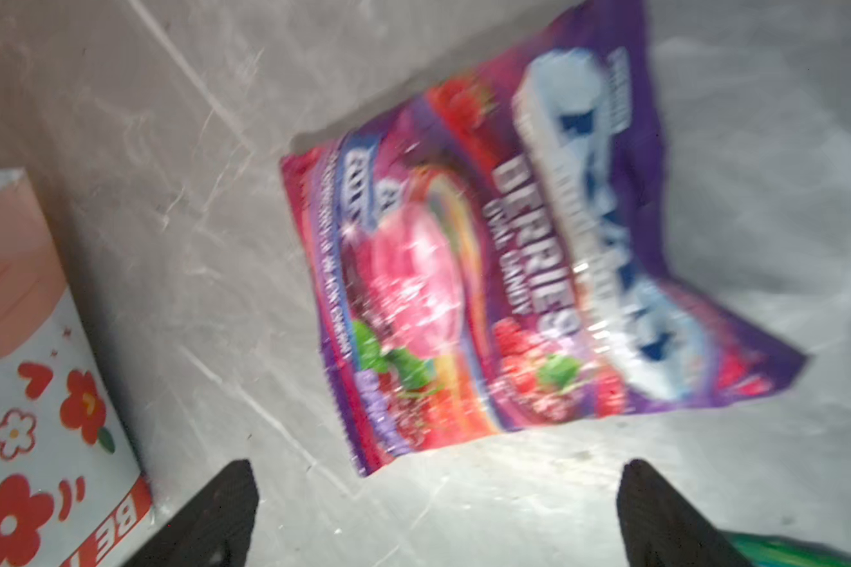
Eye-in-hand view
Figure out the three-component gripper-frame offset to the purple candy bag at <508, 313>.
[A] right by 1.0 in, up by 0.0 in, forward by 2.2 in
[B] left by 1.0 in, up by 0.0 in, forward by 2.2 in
A

